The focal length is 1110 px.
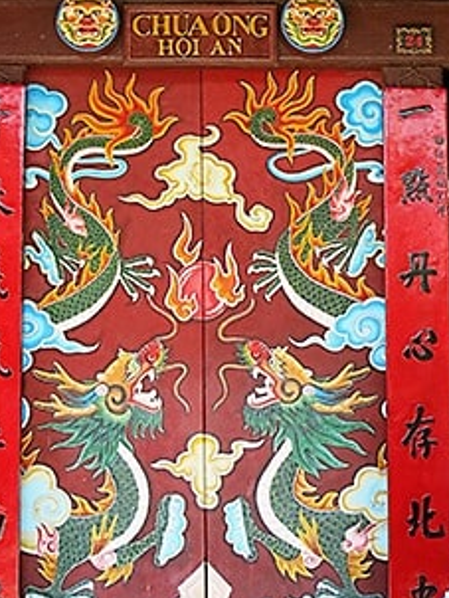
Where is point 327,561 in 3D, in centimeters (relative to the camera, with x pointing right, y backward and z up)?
(46, -502, -116)

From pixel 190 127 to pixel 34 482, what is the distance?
1772mm

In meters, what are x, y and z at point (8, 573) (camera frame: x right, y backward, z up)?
(-0.95, -4.93, -1.20)

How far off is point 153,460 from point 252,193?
1.30 m

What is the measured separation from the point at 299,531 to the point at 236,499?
1.03 feet

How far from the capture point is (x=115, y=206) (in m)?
5.15

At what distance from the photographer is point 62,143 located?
516cm

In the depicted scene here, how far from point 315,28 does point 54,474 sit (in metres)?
2.35

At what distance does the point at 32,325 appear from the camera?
508 cm

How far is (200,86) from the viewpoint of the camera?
519 cm

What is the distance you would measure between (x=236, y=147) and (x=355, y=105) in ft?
1.92

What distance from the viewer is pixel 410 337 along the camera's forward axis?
503cm

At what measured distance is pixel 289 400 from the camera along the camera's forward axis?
5.09 meters

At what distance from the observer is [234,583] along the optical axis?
197 inches

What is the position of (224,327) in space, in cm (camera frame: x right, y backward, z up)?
(0, -511, -13)

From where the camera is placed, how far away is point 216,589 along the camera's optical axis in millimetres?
5005

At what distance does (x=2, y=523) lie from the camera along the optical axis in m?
4.95

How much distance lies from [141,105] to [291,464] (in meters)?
1.79
